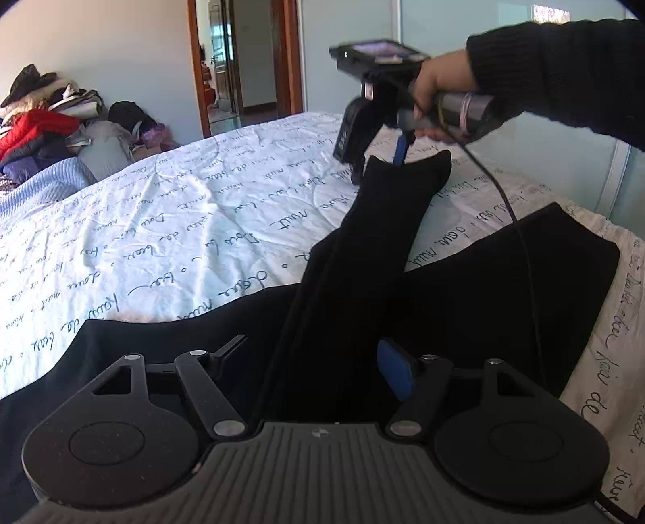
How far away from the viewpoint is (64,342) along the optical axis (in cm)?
20.9

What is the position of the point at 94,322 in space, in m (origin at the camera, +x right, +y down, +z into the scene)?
(-0.200, 0.048, 0.212)

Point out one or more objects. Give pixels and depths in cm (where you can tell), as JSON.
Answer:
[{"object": "sleeve", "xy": [564, 73]}, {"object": "black pants", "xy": [504, 290], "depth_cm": 22.8}]

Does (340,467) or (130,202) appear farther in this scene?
(130,202)

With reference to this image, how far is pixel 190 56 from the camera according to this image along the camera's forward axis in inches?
71.03

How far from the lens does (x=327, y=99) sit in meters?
1.254

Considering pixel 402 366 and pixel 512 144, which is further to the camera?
pixel 512 144

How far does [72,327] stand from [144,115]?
2.256 m

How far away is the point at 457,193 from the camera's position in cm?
38.2

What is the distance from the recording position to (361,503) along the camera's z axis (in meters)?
0.040

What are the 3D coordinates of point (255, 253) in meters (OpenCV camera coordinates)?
(-0.062, -0.016, 0.299)

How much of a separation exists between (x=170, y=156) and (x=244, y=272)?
487 millimetres

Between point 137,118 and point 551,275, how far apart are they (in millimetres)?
2438

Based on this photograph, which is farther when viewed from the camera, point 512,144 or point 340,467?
point 512,144

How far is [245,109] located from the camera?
3575 millimetres

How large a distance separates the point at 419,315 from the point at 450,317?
0.080 feet

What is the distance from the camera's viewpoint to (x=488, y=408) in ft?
0.204

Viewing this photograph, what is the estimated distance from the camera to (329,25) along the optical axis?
99.3cm
